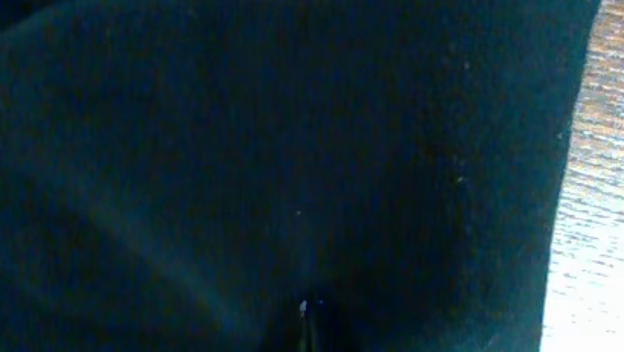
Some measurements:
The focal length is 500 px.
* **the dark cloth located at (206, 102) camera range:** 3.5 in
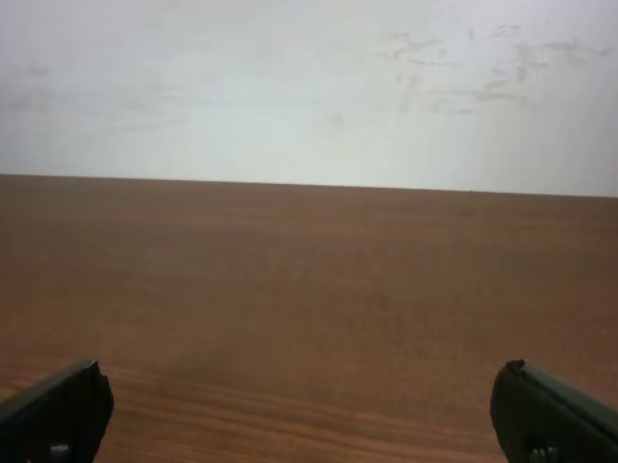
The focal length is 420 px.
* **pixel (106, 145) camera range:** 26.2 in
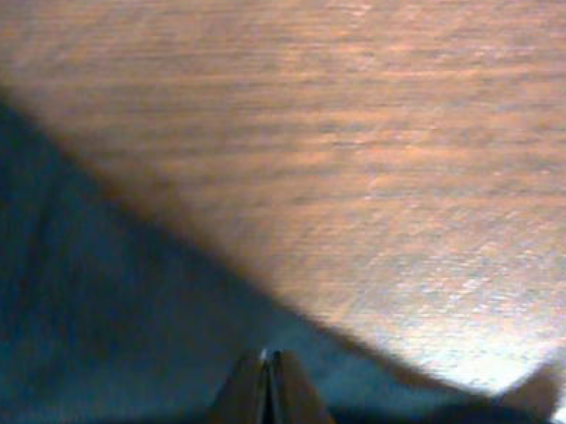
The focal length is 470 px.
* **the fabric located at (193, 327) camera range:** 4.5 in
